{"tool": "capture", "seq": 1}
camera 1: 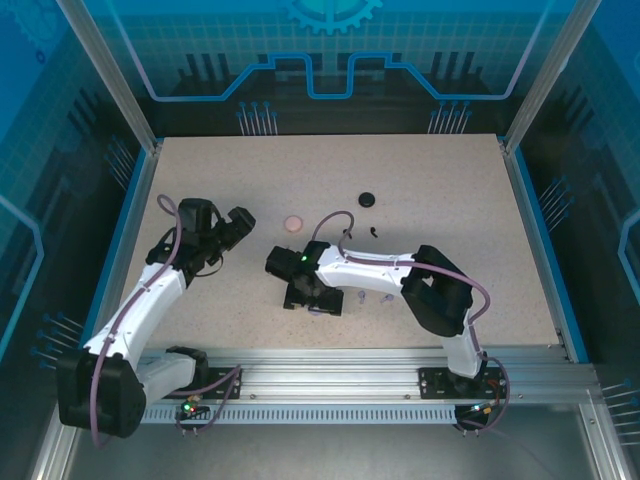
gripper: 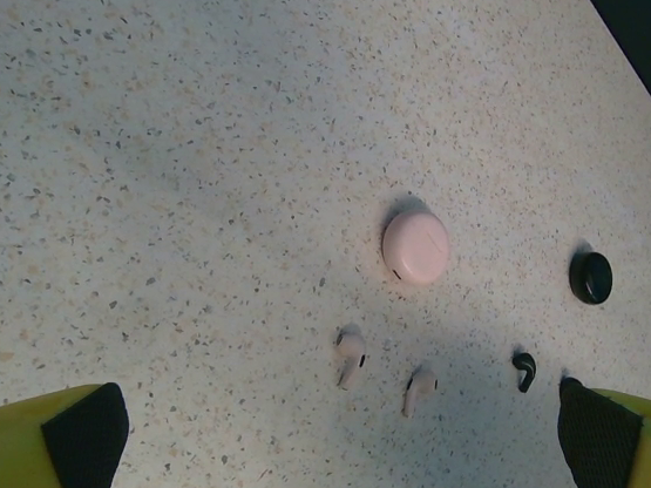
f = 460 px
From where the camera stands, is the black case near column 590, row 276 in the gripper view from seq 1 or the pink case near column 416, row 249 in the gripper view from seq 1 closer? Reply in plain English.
It's the pink case.
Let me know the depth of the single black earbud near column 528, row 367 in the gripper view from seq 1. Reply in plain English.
Its depth is about 14.1 inches.
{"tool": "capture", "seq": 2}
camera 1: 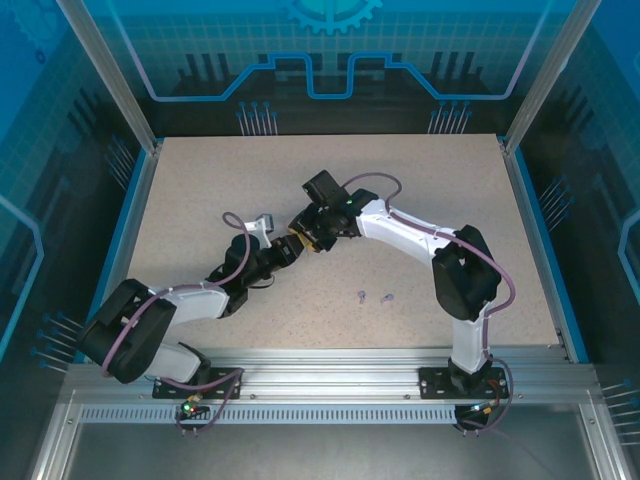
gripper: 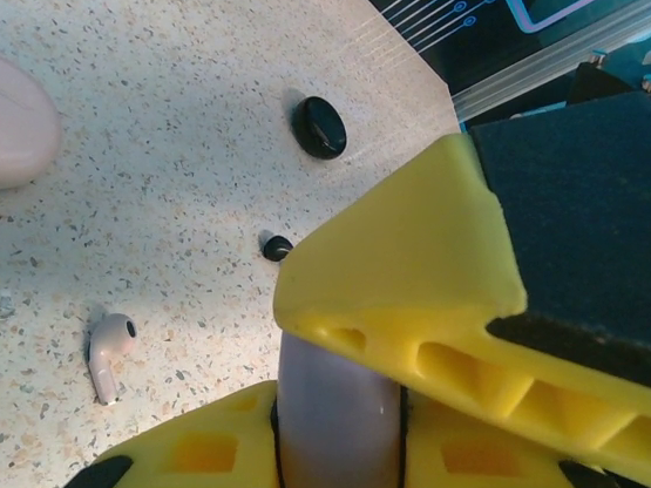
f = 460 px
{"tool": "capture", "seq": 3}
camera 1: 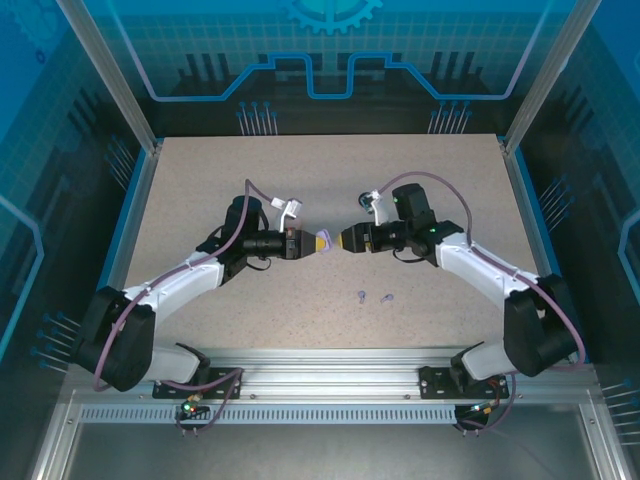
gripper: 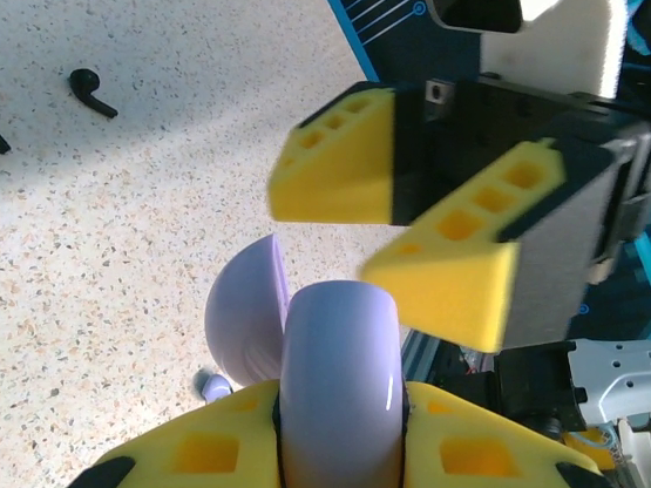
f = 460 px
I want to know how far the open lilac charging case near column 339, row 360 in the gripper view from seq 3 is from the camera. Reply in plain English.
That's 2.7 inches.
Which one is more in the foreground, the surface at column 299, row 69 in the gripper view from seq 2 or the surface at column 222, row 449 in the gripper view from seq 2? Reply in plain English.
the surface at column 222, row 449 in the gripper view from seq 2
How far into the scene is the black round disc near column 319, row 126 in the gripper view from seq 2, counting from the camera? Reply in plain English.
That's 13.0 inches.
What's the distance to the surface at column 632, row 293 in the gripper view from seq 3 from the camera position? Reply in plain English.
Approximately 26.3 inches.
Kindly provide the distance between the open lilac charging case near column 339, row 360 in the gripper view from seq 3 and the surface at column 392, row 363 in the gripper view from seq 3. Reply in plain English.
About 0.4 inches apart.
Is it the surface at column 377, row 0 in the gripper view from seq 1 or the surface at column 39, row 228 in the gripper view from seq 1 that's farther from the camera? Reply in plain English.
I think the surface at column 377, row 0 in the gripper view from seq 1.
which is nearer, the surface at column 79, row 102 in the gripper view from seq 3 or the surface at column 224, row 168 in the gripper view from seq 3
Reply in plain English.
Pretty sure it's the surface at column 79, row 102 in the gripper view from seq 3.
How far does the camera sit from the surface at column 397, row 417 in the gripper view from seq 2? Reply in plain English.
Its depth is about 2.7 inches.
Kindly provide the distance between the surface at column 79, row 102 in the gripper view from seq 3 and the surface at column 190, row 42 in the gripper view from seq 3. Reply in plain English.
That's roughly 5.1 inches.
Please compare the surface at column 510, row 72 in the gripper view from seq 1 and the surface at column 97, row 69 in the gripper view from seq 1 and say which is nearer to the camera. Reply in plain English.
It looks like the surface at column 97, row 69 in the gripper view from seq 1 is nearer.
